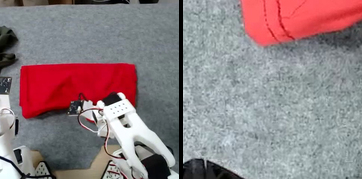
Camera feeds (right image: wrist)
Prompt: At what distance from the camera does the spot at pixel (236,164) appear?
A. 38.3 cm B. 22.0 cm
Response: B

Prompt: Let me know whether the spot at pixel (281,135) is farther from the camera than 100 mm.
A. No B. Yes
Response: B

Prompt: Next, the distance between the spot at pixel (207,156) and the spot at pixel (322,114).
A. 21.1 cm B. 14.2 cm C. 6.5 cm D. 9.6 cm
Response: C

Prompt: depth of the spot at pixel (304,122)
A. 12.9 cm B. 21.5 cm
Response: B

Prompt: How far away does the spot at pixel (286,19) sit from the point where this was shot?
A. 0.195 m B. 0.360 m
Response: A

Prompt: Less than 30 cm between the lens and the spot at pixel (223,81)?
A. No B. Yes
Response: B

